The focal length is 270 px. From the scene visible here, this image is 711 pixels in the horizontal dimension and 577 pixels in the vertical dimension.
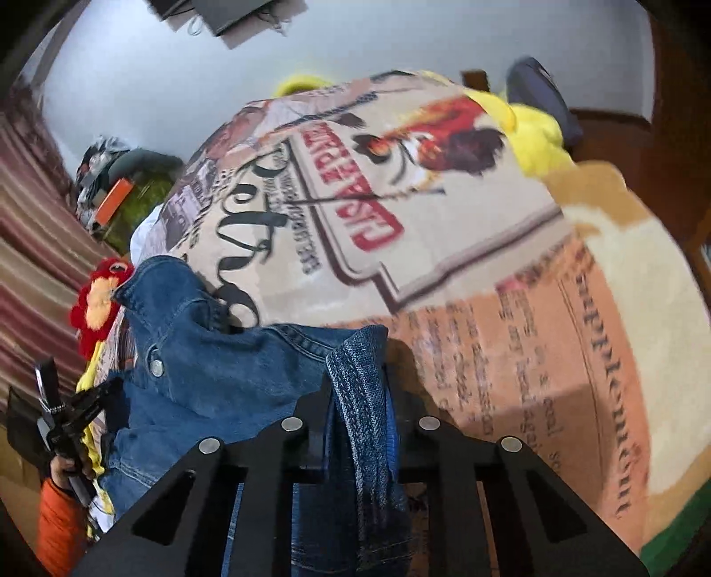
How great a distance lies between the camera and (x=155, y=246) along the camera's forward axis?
487mm

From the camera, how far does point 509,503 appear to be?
0.149 ft

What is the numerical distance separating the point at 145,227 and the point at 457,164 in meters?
0.987

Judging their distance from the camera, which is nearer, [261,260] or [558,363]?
[558,363]

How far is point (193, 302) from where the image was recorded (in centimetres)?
17.2

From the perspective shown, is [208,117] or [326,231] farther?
[208,117]

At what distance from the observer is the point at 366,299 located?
175mm

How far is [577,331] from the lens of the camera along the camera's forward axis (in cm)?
11.2

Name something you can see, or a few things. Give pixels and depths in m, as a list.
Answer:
- newspaper-print blanket (445, 231): 0.178 m

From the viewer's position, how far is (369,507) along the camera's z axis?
0.076 meters

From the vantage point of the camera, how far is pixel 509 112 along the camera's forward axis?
227 mm

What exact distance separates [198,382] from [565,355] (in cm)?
23.0

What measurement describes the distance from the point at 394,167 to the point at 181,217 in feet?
1.572

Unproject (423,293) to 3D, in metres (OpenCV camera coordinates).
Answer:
(0.039, -0.003, 0.162)

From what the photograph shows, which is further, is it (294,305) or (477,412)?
(294,305)

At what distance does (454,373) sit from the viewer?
0.443ft

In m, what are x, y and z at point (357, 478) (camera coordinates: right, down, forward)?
(0.000, 0.064, 0.082)

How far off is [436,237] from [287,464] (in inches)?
6.34
